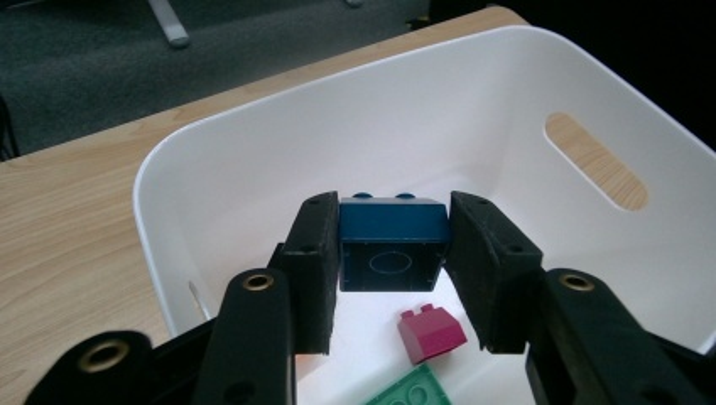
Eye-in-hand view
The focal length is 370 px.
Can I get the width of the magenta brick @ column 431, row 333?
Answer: 3.8 cm.
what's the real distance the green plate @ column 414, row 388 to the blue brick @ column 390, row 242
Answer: 17.9 cm.
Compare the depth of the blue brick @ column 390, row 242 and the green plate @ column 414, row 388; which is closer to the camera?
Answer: The blue brick.
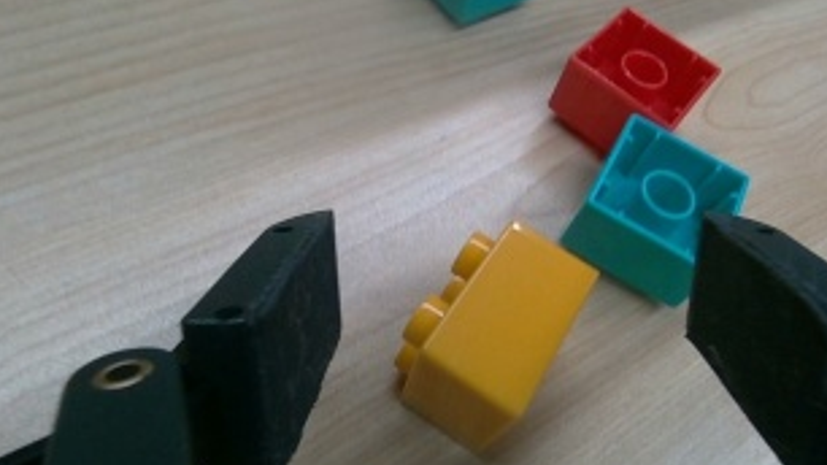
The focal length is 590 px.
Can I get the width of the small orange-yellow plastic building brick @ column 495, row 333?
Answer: 2.2 cm.
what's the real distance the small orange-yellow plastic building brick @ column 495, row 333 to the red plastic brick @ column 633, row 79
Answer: 8.5 cm.
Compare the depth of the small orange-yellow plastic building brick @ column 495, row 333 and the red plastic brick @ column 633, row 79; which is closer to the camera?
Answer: The small orange-yellow plastic building brick.
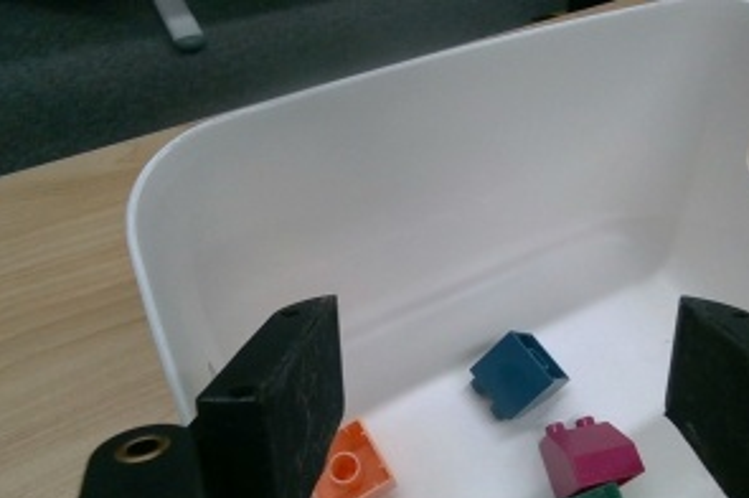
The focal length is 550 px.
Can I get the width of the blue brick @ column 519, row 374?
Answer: 3.5 cm.
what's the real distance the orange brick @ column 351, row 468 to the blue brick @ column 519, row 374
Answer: 8.6 cm.
